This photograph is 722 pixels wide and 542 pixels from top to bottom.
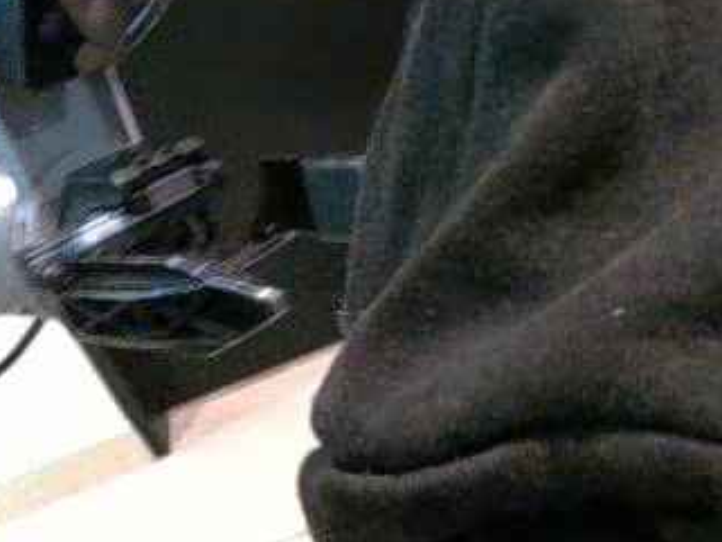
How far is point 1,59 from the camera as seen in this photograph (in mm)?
273

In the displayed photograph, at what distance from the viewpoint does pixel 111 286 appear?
26.4cm

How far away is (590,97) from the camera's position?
0.086 m

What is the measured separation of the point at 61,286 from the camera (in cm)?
27.4

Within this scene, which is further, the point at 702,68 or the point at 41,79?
the point at 41,79

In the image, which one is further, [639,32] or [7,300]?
[7,300]

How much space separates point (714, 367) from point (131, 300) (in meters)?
0.208

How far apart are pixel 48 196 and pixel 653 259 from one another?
251mm

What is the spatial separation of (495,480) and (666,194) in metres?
0.032

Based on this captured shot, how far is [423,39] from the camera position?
107 millimetres

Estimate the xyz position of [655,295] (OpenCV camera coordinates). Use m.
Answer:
(0.024, 0.002, 0.073)

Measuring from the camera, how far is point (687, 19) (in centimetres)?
9.0

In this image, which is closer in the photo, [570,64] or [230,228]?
[570,64]

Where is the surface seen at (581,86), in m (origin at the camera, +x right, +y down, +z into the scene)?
(0.021, -0.018, 0.087)

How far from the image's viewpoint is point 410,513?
78 mm

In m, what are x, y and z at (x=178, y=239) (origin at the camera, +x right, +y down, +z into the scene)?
(-0.055, -0.009, 0.292)

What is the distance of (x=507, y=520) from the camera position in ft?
0.244

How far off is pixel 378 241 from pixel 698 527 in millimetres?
54

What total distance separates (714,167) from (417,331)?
3.2 centimetres

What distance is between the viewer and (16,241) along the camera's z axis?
0.304 meters
